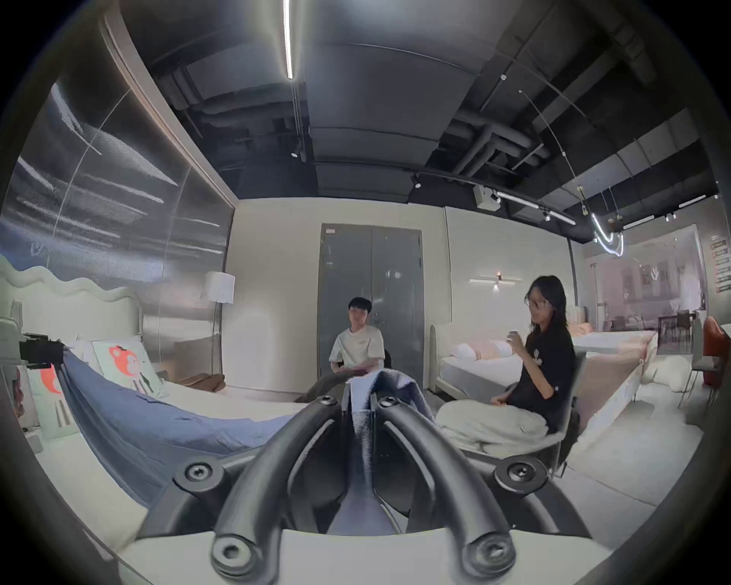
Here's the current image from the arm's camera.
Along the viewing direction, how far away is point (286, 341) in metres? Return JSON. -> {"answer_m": 2.7}
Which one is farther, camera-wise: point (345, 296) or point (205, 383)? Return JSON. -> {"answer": "point (345, 296)"}
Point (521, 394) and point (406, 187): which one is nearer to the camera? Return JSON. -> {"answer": "point (521, 394)"}
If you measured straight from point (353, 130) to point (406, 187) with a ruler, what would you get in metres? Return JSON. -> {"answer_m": 1.2}
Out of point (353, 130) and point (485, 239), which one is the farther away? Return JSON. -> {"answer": "point (485, 239)"}
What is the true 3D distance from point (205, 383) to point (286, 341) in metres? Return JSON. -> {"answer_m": 1.3}
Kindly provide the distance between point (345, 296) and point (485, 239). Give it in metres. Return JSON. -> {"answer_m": 2.5}
